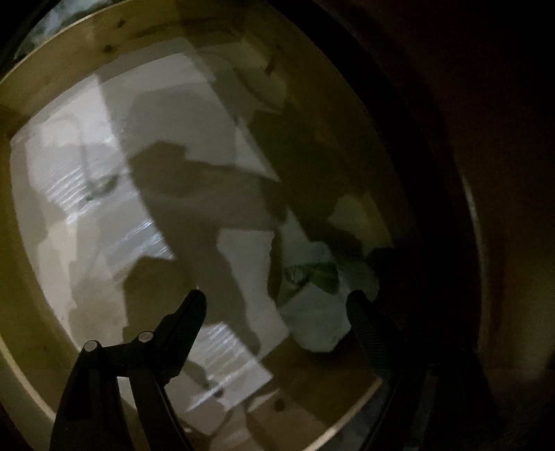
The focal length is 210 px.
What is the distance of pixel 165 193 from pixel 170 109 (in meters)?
0.072

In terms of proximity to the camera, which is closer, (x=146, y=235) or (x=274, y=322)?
(x=146, y=235)

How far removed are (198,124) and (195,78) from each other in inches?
2.15

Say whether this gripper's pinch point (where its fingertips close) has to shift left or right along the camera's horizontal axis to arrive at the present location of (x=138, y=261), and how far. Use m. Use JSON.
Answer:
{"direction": "left", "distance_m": 0.089}

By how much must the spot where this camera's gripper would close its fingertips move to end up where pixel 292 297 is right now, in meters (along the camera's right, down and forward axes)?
(0.010, 0.008, 0.020)

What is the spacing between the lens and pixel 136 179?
0.119m

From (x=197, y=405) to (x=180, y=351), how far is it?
87 millimetres

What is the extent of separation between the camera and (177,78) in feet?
0.439

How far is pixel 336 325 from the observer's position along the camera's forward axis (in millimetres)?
149

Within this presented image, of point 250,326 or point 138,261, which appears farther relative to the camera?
point 250,326

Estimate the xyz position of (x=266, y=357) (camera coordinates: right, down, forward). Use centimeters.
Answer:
(-0.7, 9.0, 14.1)

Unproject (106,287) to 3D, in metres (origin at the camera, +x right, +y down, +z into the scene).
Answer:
(-0.110, 0.033, 0.103)

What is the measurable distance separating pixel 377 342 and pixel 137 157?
6.97 inches

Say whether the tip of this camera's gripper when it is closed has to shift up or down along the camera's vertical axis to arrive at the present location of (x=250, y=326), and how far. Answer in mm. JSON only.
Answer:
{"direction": "down", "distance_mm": 26}

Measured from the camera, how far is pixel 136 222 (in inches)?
4.65

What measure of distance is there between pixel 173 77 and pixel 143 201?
117 millimetres

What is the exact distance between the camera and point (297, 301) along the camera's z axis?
149mm

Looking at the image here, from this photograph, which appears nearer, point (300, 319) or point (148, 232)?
point (148, 232)

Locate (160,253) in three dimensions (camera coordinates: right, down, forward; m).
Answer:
(-0.075, 0.011, 0.122)

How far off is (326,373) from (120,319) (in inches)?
5.93

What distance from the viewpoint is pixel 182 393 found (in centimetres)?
10.8

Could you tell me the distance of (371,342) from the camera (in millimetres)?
79

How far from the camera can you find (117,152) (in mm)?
112

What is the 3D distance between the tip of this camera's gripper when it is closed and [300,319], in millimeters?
36

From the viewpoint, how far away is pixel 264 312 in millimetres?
144
